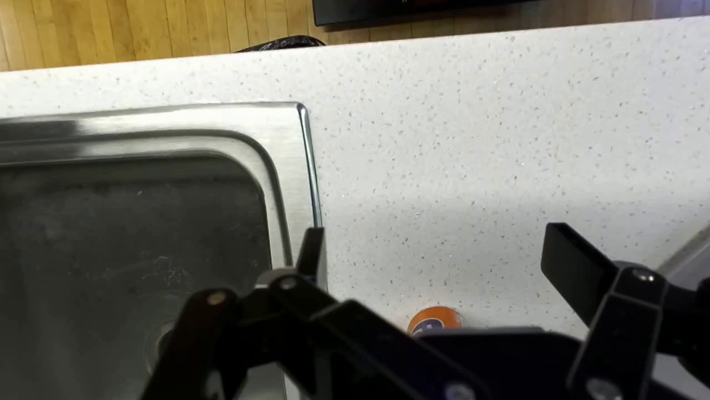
**Say which is more distant from the camera: point <318, 196> or point <355, 23>.**
point <355, 23>

**Is the separation between the can at <437, 318> and the camera under 0.2 m? Answer yes or no.**
No

**Give me the range from the camera to point <492, 181>. (Unit: m) Digits only.**
0.347

**Say how far point <540, 195> is from the can at <437, 318>. (Unit: m) Digits only.**
0.138

